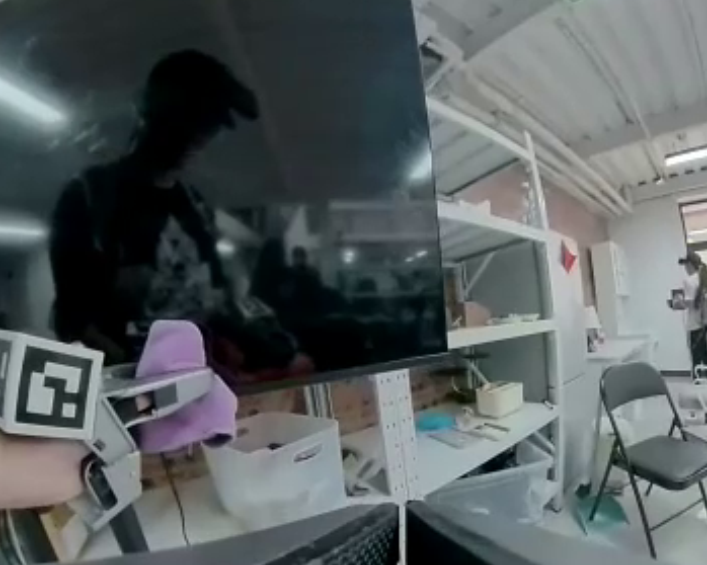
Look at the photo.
the spot at 647,444 distance from lens (centimeters) ... 87.1
the spot at 203,331 distance from lens (centimeters) ... 32.1
the spot at 213,215 distance from lens (centimeters) ... 34.3
the spot at 389,325 distance from lens (centimeters) ... 39.9
the spot at 645,187 distance from lens (centimeters) ... 349.8
